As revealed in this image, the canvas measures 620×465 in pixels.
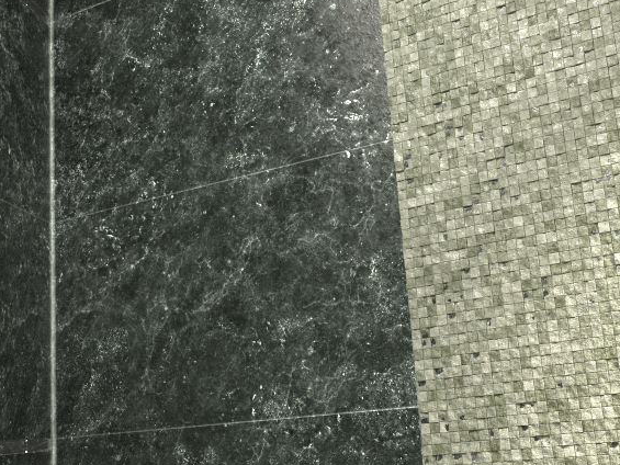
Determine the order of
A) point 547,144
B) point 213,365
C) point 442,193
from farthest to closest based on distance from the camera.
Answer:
point 213,365, point 442,193, point 547,144

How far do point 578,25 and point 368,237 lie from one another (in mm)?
602

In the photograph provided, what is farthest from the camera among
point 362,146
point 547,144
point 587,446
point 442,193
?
point 362,146

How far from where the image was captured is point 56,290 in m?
2.53

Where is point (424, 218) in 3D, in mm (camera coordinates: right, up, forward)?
(231, 28, 1924)

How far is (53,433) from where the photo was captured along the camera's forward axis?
2464 mm

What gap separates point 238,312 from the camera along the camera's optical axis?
2.17m

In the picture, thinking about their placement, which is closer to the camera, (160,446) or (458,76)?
(458,76)

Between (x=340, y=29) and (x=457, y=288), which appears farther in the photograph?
(x=340, y=29)

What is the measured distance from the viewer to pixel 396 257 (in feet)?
6.41

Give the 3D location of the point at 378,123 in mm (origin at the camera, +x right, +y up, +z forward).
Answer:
(145, 232, 2021)

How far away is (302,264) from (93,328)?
64 cm

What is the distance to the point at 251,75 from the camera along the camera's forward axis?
2239mm

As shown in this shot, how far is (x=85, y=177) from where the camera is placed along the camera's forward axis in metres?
2.52

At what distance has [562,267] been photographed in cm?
174

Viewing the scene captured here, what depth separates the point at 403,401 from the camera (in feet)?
6.25

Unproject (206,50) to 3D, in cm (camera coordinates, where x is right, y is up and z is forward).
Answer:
(-25, 44, 233)

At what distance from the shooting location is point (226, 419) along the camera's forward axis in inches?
84.8

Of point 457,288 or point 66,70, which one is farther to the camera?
point 66,70

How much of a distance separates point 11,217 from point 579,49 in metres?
1.37

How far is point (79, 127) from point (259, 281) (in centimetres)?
74

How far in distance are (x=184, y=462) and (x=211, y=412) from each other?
0.13 metres

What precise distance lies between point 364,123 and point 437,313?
1.46 feet
